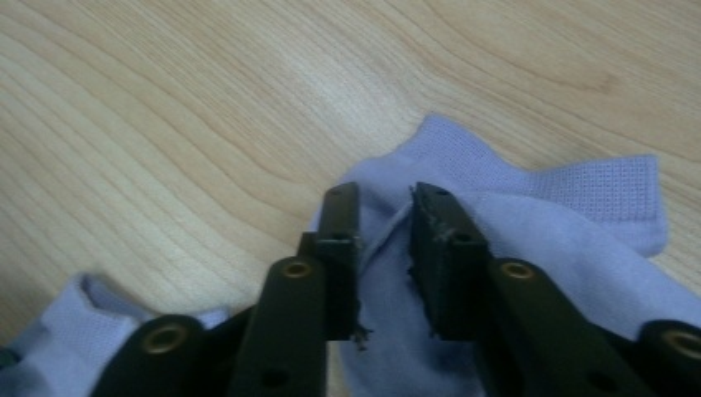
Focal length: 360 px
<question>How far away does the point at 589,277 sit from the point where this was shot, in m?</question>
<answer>I'd say 0.090 m.</answer>
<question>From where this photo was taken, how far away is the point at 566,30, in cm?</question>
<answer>13.0 cm from the camera.</answer>
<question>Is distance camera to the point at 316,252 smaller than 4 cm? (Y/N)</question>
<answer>N</answer>
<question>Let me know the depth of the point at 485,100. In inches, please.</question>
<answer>The point at 485,100 sits about 4.9 in away.</answer>
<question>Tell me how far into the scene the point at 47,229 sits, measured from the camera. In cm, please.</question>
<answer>Looks like 12.4 cm.</answer>
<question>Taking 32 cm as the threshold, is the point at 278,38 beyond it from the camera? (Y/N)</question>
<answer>N</answer>
